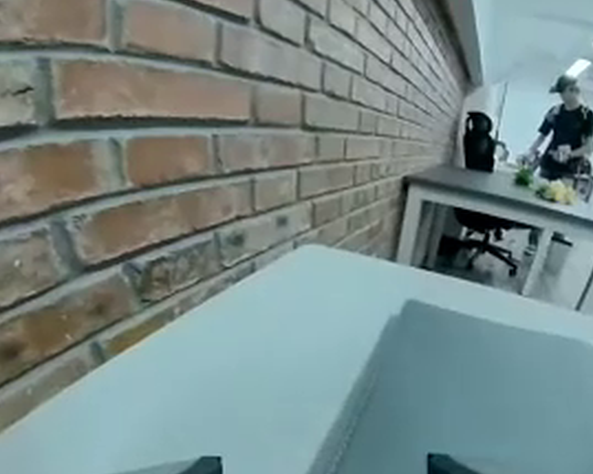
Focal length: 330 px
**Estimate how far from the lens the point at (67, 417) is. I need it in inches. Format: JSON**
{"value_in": 5.3}

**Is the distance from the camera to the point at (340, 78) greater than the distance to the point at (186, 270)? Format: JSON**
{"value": true}

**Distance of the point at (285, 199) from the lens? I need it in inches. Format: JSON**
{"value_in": 20.7}

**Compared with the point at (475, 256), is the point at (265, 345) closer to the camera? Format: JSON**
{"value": true}

